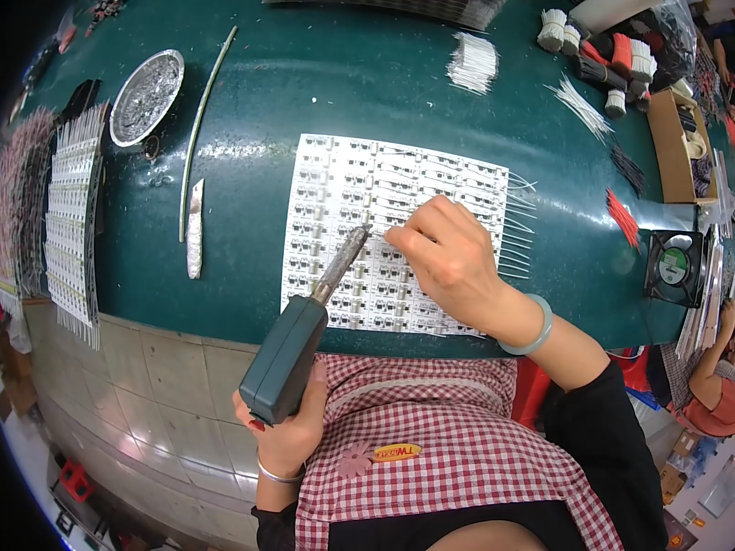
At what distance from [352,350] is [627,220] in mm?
441

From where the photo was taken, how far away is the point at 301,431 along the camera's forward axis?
195 mm

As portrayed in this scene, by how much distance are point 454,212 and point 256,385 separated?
0.650 ft

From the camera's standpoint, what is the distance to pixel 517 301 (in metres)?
0.245

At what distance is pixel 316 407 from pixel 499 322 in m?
0.178

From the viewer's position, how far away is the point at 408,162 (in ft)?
0.898

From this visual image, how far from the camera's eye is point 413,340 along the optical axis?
0.304 m

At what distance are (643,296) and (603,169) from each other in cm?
23.9

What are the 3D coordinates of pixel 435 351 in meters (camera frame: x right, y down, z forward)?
(0.077, 0.088, 0.311)

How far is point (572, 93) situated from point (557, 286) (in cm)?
28.8

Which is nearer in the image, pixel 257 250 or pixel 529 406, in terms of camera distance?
pixel 257 250

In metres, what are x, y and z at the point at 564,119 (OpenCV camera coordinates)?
(0.260, -0.219, 0.274)

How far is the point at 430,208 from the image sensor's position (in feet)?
0.748

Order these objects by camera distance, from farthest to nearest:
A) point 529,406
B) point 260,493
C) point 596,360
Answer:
point 529,406
point 260,493
point 596,360

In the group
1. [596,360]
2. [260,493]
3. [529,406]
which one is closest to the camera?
[596,360]

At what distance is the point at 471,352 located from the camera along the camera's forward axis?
12.21 inches

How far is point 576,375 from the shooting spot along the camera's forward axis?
24.3cm

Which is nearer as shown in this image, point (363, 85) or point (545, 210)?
point (363, 85)

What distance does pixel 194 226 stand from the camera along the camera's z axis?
0.266 meters

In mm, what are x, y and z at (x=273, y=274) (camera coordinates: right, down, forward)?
(-98, -1, 284)

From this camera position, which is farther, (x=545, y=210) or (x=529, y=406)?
(x=529, y=406)

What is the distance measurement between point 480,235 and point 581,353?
0.616 ft

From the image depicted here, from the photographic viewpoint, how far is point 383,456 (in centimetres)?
20.4
